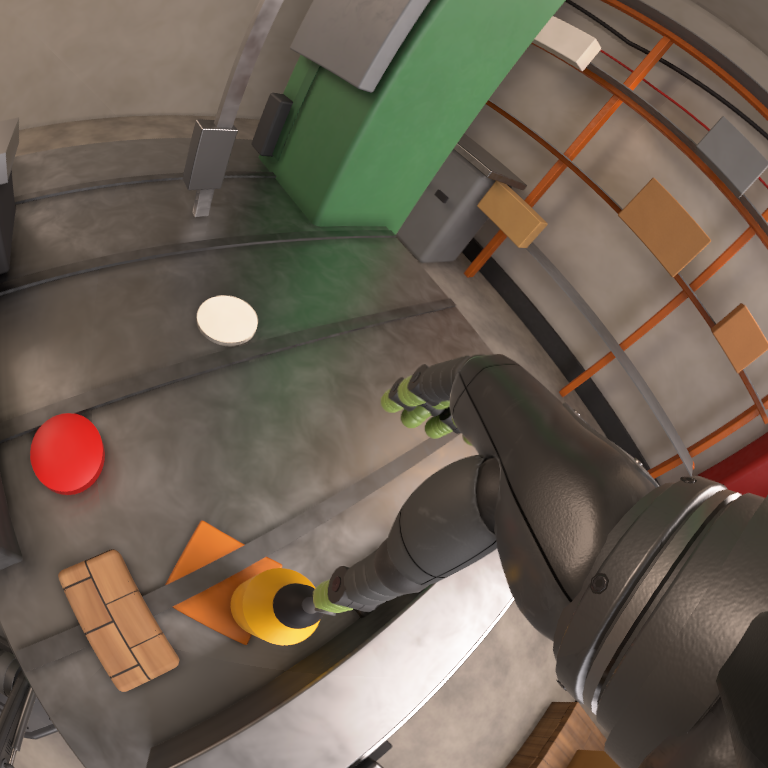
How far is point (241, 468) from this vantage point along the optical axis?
1.448ft

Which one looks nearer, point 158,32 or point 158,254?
point 158,254

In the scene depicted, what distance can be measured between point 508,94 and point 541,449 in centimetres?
372.2

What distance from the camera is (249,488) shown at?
1.418ft

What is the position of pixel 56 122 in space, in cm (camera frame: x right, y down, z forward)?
(-289.2, -230.9, 177.2)

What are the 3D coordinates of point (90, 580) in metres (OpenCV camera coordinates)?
(-0.295, 0.198, 0.255)

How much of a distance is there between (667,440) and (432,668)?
319.7cm

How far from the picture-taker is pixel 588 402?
291.2cm

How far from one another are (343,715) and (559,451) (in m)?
0.352

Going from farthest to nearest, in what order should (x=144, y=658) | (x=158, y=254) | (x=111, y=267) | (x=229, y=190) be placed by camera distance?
(x=229, y=190) → (x=158, y=254) → (x=111, y=267) → (x=144, y=658)

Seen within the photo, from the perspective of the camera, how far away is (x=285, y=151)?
2.657 ft

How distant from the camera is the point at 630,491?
0.066 meters

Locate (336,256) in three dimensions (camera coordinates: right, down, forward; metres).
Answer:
(-0.105, -0.281, 0.786)

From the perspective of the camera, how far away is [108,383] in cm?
40.2

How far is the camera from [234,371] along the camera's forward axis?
1.681ft

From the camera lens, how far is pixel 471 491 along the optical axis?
0.306 feet

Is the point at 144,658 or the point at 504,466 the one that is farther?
the point at 144,658

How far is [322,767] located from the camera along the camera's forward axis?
20.9cm

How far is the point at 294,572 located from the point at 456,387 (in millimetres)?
250

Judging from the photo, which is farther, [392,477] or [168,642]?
[392,477]

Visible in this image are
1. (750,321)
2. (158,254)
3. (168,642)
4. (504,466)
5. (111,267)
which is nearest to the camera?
(504,466)

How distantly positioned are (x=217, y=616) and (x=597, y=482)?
1.350 ft

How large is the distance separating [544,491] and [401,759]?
161.9cm
